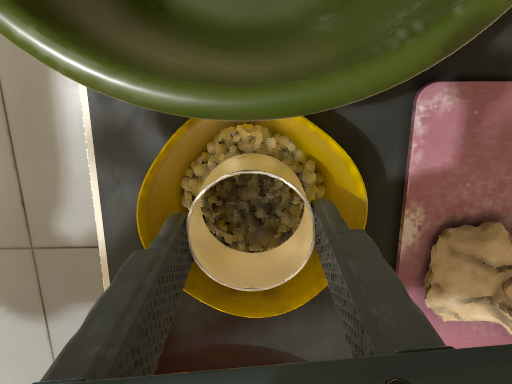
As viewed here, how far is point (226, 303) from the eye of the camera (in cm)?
22.6

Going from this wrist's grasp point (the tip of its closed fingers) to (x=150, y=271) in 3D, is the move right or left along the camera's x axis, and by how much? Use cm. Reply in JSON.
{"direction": "left", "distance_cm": 3.6}

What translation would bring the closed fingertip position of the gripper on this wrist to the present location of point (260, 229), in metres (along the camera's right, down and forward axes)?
(0.005, 0.005, 0.039)

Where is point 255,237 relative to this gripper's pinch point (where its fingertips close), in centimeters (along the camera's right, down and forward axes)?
(0.2, 1.0, 4.0)

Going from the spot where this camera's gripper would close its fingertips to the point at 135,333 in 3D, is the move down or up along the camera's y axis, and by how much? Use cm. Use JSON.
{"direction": "down", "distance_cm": 2.2}

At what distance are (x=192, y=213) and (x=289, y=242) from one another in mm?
65

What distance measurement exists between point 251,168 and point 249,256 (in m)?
0.069

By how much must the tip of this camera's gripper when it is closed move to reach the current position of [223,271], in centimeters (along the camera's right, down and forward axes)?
(-1.5, 2.4, 0.3)

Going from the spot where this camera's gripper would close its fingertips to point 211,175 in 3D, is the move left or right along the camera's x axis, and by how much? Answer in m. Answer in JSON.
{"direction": "left", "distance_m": 0.022}

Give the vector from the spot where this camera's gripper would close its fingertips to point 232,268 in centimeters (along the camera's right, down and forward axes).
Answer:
(-1.1, 2.4, 1.1)

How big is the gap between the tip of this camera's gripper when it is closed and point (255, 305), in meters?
0.052

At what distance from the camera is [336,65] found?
0.471 ft

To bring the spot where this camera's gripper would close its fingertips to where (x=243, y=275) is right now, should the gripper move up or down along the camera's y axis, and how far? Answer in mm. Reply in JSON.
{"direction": "down", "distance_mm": 27}

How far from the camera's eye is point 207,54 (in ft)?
0.603

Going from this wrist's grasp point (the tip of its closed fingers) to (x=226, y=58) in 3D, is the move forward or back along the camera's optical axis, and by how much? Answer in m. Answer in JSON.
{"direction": "back", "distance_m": 0.026}

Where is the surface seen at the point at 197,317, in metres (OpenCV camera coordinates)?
(-0.042, 0.091, 0.287)

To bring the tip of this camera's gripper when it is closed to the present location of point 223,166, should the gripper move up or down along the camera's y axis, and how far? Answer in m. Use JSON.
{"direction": "up", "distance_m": 0.032}

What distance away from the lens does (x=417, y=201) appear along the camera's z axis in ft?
0.836

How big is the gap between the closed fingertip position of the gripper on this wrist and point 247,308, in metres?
0.052

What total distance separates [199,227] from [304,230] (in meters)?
0.059
